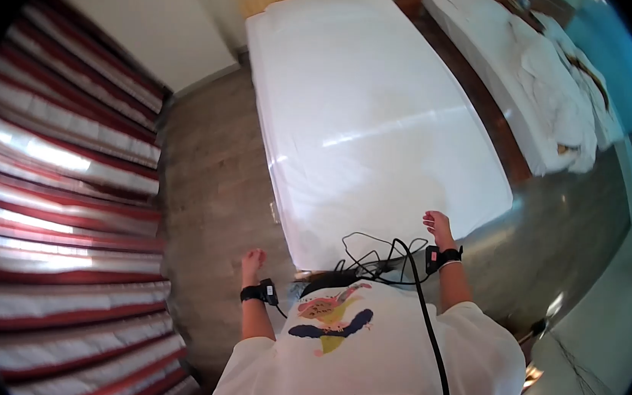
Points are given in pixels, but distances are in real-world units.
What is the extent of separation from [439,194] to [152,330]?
1.78m

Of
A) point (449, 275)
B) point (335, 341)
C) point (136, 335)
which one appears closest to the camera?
point (335, 341)

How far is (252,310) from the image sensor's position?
0.49 meters

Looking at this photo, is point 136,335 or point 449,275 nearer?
point 449,275

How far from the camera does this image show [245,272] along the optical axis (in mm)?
586

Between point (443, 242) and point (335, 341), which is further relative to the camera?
point (443, 242)

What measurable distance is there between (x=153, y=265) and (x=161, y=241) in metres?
0.24

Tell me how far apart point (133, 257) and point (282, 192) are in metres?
1.02

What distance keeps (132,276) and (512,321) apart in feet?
8.06

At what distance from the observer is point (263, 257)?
2.146 ft

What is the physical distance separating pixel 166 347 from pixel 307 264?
1.14 metres

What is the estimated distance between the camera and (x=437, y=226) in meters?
0.57

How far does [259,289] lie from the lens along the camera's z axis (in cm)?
54.4

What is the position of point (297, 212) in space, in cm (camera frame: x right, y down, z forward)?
(-8.3, 6.8, 103.8)

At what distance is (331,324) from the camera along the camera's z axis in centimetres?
29.2

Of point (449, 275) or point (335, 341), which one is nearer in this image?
point (335, 341)

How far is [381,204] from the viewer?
38.00 inches

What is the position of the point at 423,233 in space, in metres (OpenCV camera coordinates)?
(0.463, 0.151, 0.923)

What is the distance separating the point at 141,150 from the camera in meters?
1.29

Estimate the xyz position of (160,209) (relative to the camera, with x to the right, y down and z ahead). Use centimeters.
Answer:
(-122.3, 7.5, 154.3)

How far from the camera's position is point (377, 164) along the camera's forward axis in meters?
1.02

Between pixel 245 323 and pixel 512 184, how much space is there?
79.66 inches

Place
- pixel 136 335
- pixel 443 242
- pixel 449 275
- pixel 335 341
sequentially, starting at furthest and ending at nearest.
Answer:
pixel 136 335, pixel 443 242, pixel 449 275, pixel 335 341
